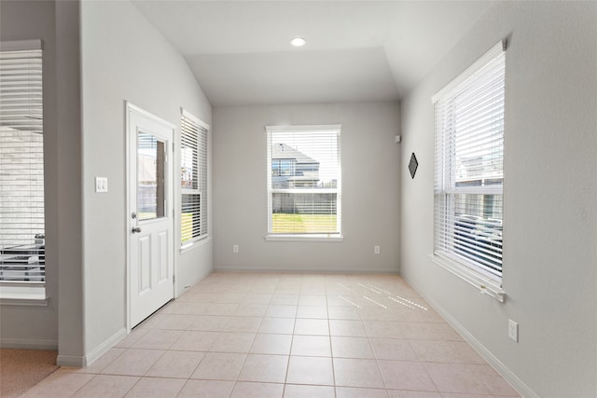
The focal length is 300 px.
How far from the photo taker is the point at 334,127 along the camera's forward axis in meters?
4.71

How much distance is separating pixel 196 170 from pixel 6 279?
235 cm

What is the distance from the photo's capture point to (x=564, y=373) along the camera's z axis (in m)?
1.57

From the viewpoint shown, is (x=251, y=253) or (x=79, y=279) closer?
(x=79, y=279)

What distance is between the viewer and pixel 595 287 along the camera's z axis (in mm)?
1399

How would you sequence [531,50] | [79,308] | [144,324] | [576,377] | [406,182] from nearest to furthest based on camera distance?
1. [576,377]
2. [531,50]
3. [79,308]
4. [144,324]
5. [406,182]

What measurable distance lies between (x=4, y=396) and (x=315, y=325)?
2.24 metres

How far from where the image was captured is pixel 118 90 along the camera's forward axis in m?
2.58

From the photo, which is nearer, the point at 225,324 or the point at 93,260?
the point at 93,260

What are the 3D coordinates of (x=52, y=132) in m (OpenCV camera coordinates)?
(-1.94, -0.52, 2.38)

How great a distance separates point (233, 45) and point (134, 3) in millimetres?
1098

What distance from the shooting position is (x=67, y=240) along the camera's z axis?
2.20 m

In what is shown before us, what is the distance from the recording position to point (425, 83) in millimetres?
3578

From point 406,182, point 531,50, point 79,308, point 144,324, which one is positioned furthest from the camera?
point 406,182

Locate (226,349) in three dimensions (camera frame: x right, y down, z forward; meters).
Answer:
(-0.59, 1.22, 2.46)

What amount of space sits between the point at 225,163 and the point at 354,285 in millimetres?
2715

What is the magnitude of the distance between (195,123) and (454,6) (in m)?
3.29

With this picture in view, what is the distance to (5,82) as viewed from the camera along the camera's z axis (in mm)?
2479

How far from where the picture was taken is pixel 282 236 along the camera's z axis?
4840 mm

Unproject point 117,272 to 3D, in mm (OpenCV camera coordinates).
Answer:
(-1549, 629, 2574)

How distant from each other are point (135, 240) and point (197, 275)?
5.20ft

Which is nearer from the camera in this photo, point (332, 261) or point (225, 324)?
point (225, 324)

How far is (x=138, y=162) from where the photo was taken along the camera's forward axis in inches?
114
